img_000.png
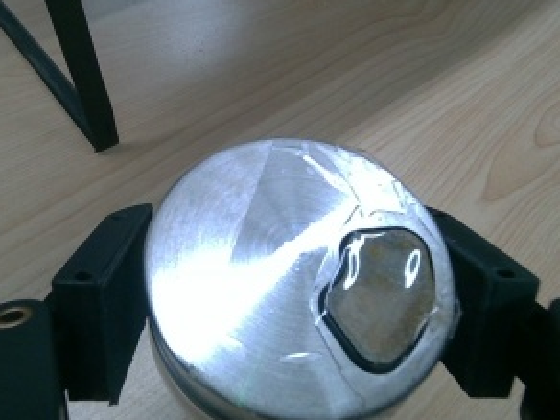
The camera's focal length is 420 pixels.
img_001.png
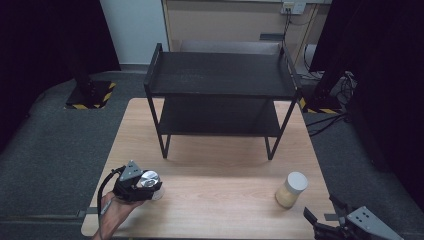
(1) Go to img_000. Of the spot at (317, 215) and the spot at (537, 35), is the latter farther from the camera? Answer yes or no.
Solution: yes
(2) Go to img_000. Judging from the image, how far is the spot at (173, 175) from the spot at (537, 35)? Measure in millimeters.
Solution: 424 millimeters
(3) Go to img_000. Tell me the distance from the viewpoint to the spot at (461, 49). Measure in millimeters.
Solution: 452 millimeters
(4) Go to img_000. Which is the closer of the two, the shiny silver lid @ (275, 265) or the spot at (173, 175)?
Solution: the shiny silver lid @ (275, 265)
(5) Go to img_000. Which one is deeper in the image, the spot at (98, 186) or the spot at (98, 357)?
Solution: the spot at (98, 186)
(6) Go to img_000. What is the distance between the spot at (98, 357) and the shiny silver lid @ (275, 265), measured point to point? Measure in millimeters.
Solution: 36 millimeters
